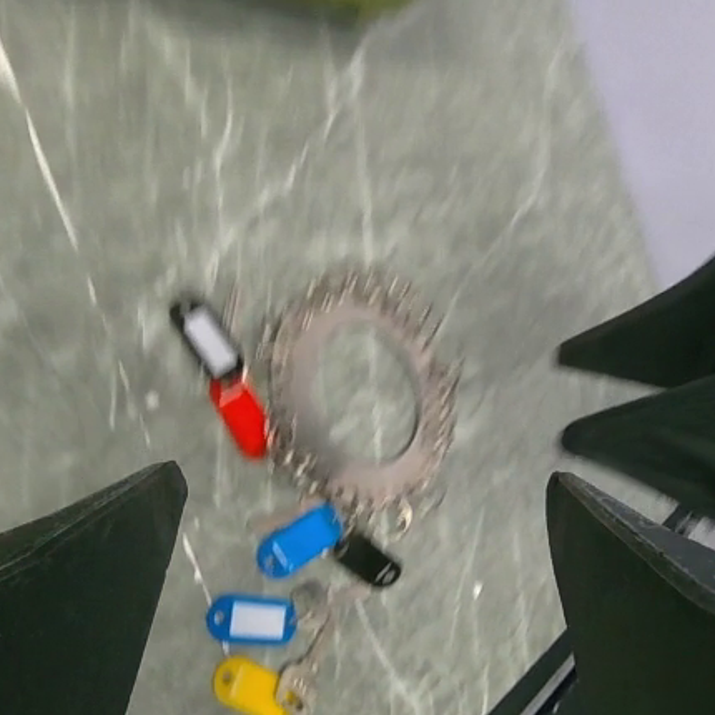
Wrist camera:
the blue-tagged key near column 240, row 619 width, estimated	0.023m
